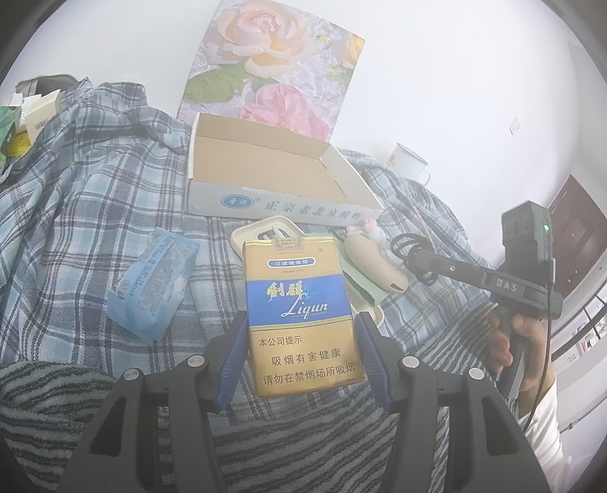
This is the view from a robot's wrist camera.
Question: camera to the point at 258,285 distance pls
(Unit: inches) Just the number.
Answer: 4.9

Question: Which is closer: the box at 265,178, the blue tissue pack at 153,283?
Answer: blue tissue pack

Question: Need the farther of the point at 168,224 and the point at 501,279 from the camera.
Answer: point at 168,224

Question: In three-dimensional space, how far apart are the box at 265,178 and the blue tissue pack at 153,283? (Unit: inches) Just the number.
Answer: 8.4

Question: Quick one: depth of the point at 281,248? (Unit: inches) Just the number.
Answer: 5.3

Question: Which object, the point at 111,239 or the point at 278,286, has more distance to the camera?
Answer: point at 111,239

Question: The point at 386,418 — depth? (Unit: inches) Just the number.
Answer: 5.0

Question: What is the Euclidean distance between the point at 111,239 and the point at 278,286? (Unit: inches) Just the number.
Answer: 6.0

